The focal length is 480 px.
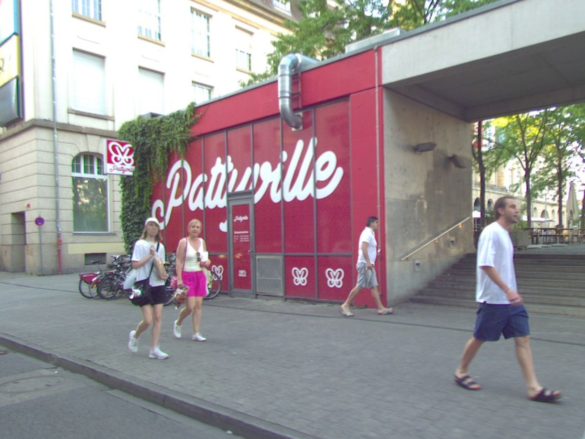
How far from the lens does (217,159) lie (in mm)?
12879

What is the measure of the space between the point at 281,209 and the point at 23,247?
2146cm

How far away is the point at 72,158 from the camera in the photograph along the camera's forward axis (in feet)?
83.3

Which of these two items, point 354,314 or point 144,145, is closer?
point 354,314

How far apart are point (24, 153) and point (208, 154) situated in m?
16.5

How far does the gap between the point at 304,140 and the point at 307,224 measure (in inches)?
70.8

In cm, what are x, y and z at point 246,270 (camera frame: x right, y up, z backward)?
(-110, -124, -1202)

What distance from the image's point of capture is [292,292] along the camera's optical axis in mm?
10800

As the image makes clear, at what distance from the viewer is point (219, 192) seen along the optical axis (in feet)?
42.1

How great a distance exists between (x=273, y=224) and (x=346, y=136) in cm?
281

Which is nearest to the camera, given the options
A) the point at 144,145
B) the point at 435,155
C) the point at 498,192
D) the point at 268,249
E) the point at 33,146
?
the point at 498,192

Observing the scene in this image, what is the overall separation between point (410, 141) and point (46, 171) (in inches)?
807

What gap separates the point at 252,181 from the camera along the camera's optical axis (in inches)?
466

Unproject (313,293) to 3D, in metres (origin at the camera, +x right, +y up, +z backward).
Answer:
(0.47, -1.57, -10.35)

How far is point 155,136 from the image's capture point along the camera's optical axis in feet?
48.2

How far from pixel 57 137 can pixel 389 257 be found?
838 inches

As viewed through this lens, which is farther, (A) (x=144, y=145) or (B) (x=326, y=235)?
(A) (x=144, y=145)

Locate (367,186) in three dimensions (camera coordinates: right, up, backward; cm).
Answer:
(148, 63, -928)

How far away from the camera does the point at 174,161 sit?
14389mm

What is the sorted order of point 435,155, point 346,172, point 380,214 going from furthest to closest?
point 435,155 → point 346,172 → point 380,214

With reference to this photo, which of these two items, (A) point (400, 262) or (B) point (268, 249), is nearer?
(A) point (400, 262)

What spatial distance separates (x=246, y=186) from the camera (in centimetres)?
1202

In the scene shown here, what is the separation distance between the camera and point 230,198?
12467 mm
